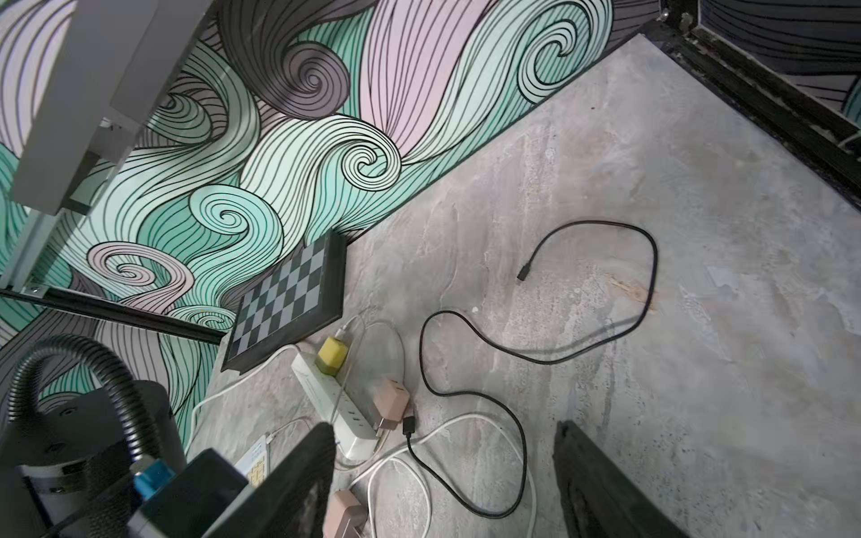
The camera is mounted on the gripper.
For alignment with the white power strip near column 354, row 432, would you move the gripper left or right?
Left
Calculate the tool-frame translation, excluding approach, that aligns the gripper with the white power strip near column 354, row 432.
Left 10.4 centimetres, down 24.3 centimetres
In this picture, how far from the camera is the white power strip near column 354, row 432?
~36.6 centimetres
